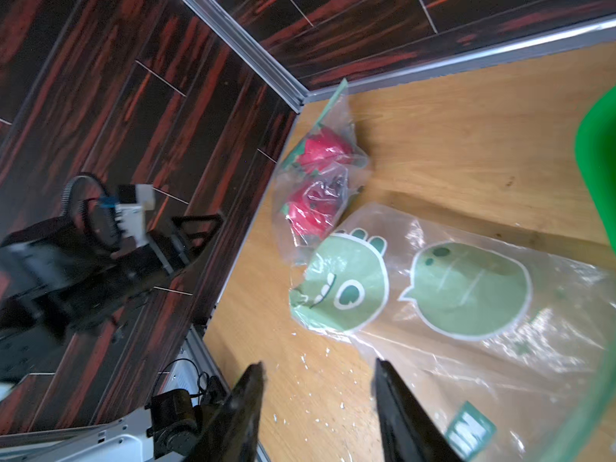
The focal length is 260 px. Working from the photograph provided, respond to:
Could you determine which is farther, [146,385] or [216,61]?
[146,385]

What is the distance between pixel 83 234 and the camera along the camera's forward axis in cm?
30.1

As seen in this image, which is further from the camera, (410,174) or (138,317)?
(138,317)

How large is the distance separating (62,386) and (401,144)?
937 millimetres

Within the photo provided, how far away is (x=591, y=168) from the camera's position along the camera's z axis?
20.8cm

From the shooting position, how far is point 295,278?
0.549 meters

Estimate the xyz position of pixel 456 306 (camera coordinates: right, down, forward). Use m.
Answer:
(0.144, 0.068, 0.249)

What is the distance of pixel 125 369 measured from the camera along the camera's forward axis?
28.38 inches

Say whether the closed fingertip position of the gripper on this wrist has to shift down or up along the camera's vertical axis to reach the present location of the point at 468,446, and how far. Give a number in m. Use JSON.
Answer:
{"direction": "down", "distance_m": 0.116}

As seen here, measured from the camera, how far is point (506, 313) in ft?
0.745

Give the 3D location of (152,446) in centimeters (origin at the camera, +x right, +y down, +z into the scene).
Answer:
(-26.1, 33.8, 44.1)

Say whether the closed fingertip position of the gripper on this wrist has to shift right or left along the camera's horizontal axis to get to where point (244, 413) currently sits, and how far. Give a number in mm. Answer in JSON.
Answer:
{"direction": "left", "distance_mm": 21}

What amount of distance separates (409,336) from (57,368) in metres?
0.815

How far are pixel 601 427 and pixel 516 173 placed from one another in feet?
0.827

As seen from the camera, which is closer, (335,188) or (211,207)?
(335,188)

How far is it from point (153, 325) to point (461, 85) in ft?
2.934

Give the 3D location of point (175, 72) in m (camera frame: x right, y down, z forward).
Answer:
(-0.320, -0.359, 0.628)

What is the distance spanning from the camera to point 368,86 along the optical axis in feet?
1.950

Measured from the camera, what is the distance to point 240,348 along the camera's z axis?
1.961 ft

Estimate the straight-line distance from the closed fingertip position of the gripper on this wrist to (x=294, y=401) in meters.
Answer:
0.420

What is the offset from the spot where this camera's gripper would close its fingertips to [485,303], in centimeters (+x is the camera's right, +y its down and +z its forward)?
(16.2, 1.2, 14.1)

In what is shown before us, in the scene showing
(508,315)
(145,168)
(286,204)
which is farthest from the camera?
(145,168)

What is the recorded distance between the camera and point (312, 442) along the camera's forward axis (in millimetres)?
403

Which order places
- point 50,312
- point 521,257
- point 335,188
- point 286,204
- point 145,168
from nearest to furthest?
1. point 521,257
2. point 50,312
3. point 335,188
4. point 286,204
5. point 145,168

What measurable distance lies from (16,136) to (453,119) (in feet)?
2.606

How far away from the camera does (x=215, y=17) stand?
0.634 meters

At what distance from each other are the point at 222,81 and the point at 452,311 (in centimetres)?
73.2
